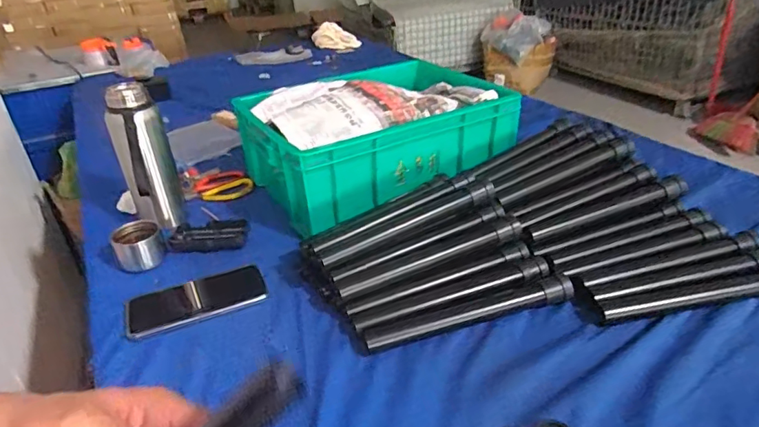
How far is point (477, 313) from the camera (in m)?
0.548
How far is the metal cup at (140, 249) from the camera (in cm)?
69.6
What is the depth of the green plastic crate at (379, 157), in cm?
86.7
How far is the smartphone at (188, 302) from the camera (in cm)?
62.0
